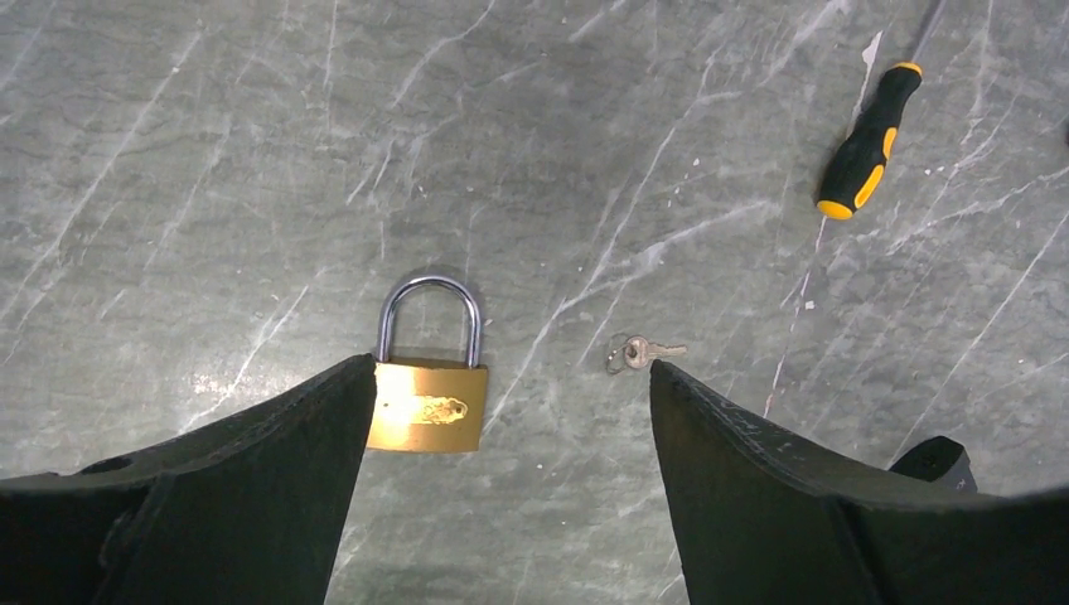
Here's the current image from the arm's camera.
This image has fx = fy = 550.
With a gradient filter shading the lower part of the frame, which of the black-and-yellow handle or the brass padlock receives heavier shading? the brass padlock
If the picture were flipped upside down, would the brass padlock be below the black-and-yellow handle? no
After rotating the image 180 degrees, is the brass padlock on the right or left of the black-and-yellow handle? right
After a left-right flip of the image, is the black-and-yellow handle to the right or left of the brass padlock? left
